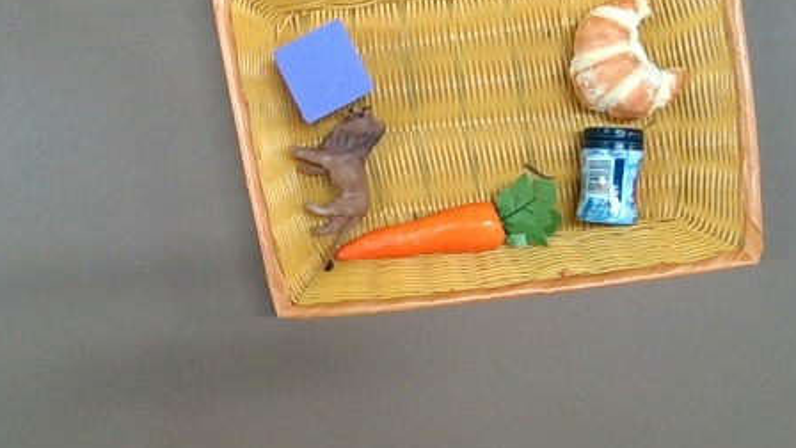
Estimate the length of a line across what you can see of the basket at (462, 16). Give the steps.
True size ≈ 39.5 cm
Opposite edges: (239, 147), (748, 74)
Size in pixels = sqrt((748 - 239)^2 + (147 - 74)^2) = 514 px
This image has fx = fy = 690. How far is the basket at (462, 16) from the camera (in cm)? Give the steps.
Depth = focal length * true size / size in pixels = 690 * 39.5 / 514 = 53.0 cm
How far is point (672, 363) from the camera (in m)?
0.606
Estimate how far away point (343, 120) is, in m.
0.583
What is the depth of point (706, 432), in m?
0.611
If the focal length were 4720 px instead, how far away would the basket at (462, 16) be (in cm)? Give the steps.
Depth = focal length * true size / size in pixels = 4720 * 39.5 / 514 = 362.7 cm
